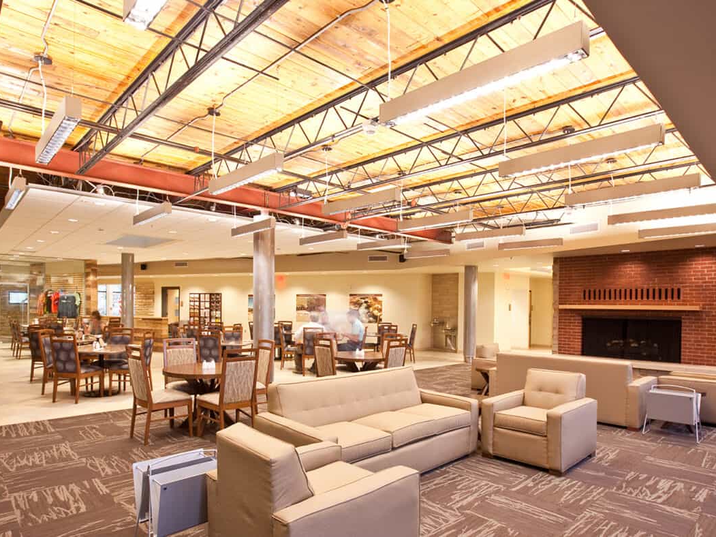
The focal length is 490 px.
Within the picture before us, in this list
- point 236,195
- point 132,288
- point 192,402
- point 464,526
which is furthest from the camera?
point 132,288

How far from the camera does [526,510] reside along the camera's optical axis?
12.1 feet

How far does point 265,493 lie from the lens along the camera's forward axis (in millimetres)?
2360

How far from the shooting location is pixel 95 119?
613cm

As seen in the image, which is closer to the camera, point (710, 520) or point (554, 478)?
point (710, 520)

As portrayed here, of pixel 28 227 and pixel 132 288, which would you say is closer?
pixel 28 227

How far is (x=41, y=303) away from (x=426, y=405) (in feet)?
64.7

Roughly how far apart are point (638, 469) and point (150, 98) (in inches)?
249

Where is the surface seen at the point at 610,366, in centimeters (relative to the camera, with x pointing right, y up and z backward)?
(318, -124, -619)

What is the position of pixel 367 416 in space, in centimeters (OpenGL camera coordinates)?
(9, -138, -457)

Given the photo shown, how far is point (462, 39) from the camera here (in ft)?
13.7

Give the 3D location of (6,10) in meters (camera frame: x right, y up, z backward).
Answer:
(-2.73, 2.00, -3.77)

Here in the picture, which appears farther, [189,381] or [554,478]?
[189,381]

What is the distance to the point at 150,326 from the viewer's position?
53.6 feet

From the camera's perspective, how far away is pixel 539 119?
20.0 feet

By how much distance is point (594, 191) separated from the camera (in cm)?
641

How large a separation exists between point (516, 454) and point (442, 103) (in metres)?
3.33

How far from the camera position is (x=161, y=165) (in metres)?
8.22

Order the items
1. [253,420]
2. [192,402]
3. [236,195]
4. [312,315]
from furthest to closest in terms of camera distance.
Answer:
[312,315], [236,195], [192,402], [253,420]

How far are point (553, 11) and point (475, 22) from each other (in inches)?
23.9

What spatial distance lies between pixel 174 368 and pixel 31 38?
3.62 meters

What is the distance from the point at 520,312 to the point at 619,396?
38.1ft

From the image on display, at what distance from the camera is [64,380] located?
8.55 metres
